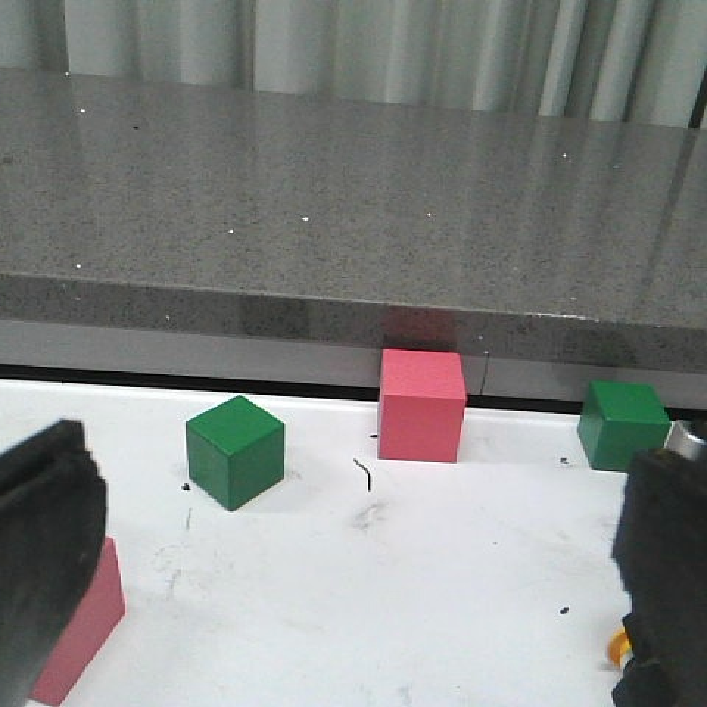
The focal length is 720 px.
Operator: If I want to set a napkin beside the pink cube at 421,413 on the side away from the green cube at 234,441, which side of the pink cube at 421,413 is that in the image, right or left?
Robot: right
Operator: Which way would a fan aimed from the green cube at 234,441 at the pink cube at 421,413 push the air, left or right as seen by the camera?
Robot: right
